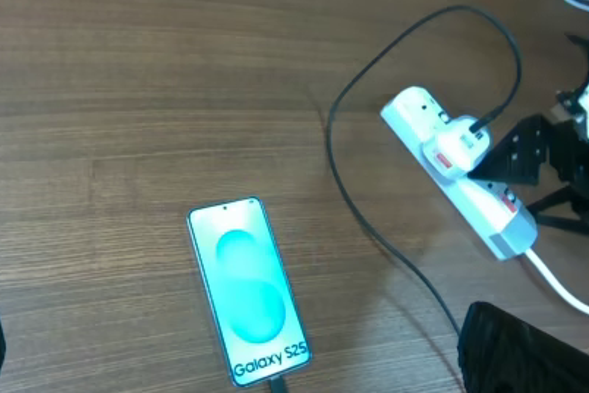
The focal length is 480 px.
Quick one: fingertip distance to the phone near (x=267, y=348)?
0.309 meters
